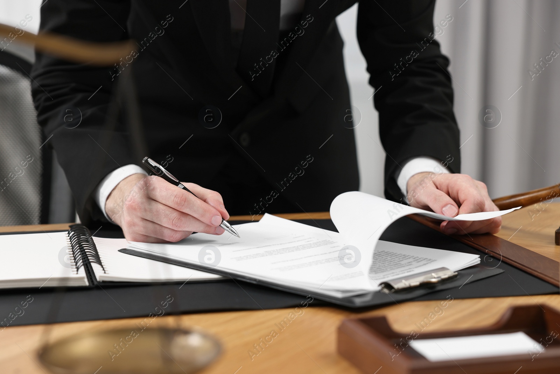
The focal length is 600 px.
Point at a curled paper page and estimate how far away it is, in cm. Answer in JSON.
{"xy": [377, 218], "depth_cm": 64.3}
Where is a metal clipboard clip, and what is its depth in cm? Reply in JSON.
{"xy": [417, 280], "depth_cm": 59.0}
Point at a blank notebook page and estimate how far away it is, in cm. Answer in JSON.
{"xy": [139, 266], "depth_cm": 63.8}
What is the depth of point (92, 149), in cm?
89.3
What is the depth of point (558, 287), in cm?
59.3
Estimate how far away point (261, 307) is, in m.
0.561
